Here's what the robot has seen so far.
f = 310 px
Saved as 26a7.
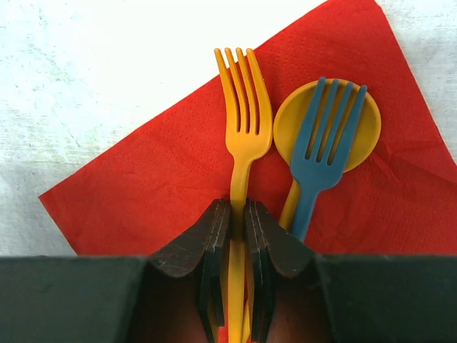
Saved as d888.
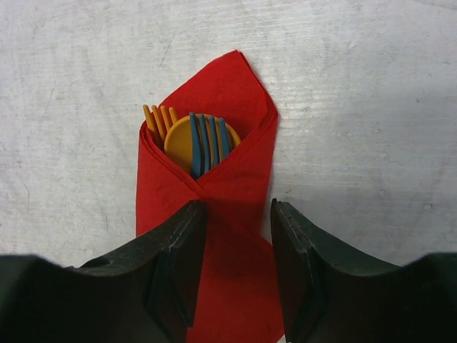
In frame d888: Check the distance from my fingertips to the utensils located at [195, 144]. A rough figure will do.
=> 34 mm
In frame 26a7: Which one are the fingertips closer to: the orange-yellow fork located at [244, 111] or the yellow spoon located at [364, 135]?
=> The orange-yellow fork
